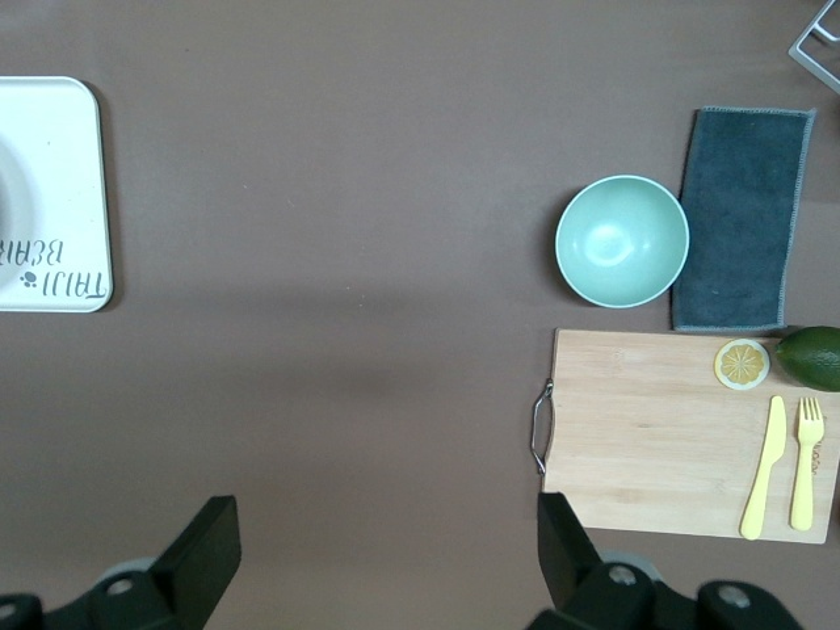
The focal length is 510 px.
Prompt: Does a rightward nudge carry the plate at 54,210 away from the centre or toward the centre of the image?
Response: toward the centre

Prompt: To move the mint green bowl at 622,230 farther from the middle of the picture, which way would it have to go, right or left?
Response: right

